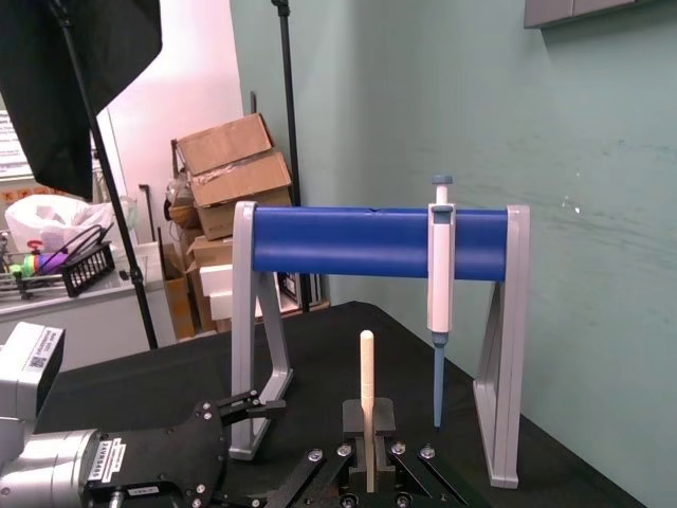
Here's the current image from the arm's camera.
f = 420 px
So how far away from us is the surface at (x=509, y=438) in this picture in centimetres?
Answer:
41.2
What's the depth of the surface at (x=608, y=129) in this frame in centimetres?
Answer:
62.6
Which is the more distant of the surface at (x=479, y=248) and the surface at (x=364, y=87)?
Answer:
surface at (x=364, y=87)
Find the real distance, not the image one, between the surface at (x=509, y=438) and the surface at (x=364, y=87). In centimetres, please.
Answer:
107.4
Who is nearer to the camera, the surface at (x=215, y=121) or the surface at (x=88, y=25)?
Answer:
surface at (x=88, y=25)
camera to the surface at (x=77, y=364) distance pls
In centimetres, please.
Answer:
113.7
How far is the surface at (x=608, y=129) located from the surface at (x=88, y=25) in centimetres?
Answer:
110.4
